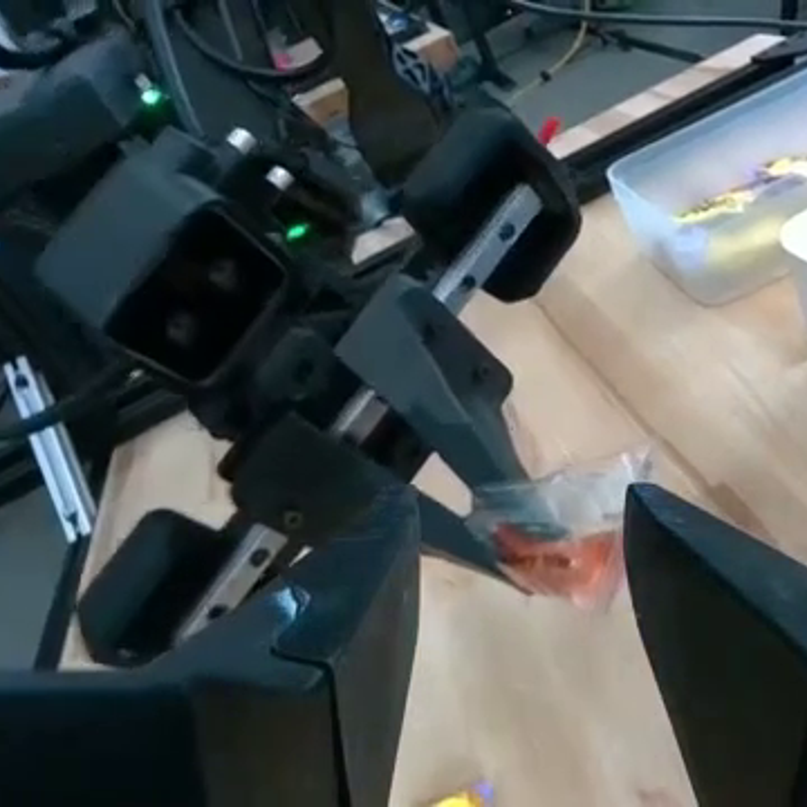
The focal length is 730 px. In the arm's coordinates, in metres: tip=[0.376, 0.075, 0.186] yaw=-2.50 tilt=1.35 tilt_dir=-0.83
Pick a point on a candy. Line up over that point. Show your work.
Candy: at (557, 552)
Spot straight below the gripper: below the picture
Gap right in the picture ≈ -0.005 m
Gap up in the picture ≈ 0.019 m
Picture right, in the arm's axes = (cos(yaw), sin(yaw)) = (cos(-2.50), sin(-2.50)) = (-0.801, -0.598)
Picture up, in the arm's axes = (-sin(yaw), cos(yaw)) = (0.598, -0.801)
Move = gap right * picture right + gap up * picture up = -0.005 * (-0.801, -0.598) + 0.019 * (0.598, -0.801) = (0.015, -0.012) m
Target = tip + move = (0.376, 0.075) + (0.015, -0.012) = (0.391, 0.063) m
Distance to move = sqrt(0.015^2 + (-0.012)^2) = 0.019 m
Lined up before the move (within 0.02 m)? 0.019 < 0.02, so yes
